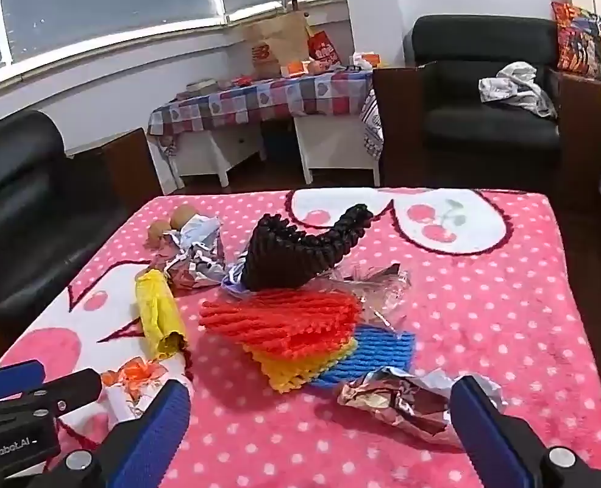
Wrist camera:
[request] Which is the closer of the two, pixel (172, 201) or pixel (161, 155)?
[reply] pixel (172, 201)
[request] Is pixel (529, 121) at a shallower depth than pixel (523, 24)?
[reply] yes
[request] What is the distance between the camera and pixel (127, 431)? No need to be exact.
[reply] around 76 millimetres
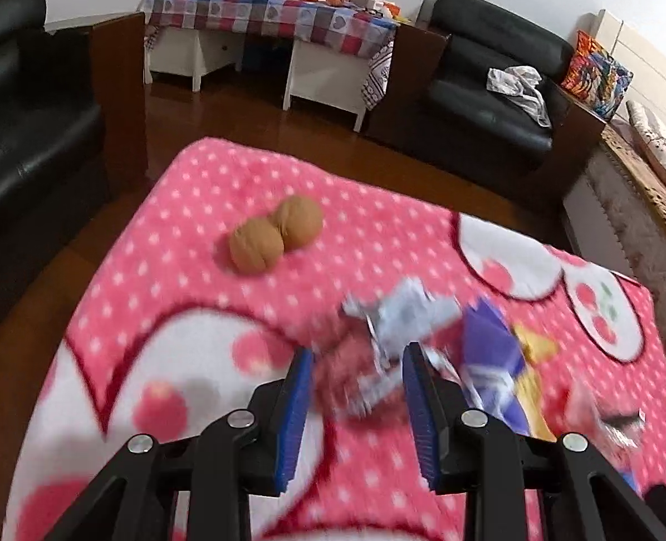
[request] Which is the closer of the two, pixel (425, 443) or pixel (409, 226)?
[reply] pixel (425, 443)
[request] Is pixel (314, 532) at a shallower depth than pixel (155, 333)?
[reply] yes
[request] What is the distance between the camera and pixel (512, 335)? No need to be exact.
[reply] around 183 millimetres
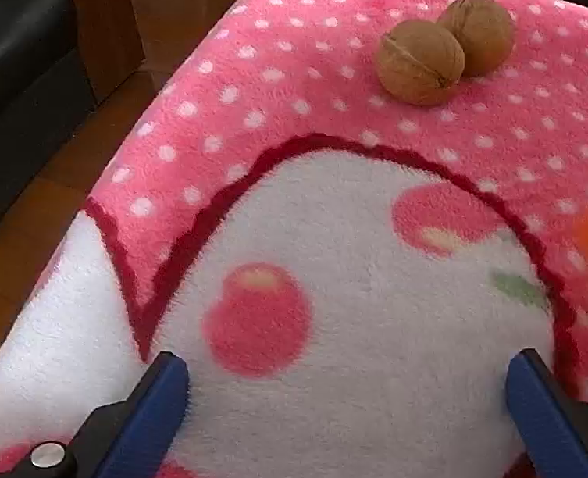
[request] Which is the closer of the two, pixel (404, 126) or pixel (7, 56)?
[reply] pixel (404, 126)
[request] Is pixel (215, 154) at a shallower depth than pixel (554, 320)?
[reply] no
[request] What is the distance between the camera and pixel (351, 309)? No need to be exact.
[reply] around 133 millimetres
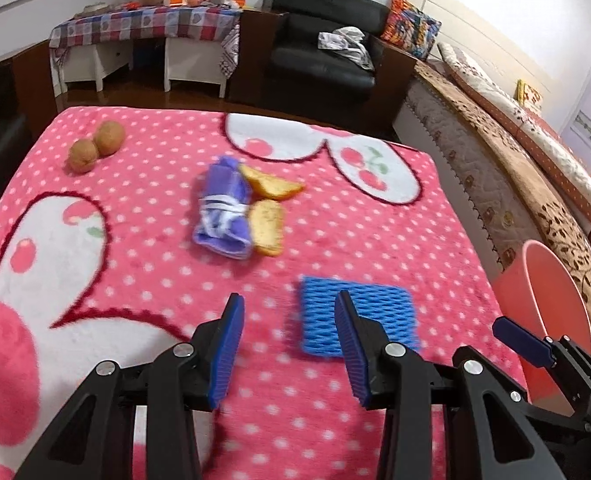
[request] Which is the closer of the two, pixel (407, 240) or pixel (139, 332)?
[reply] pixel (139, 332)
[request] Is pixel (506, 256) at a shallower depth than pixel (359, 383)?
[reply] no
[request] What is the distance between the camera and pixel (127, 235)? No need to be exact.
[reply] around 179 millimetres
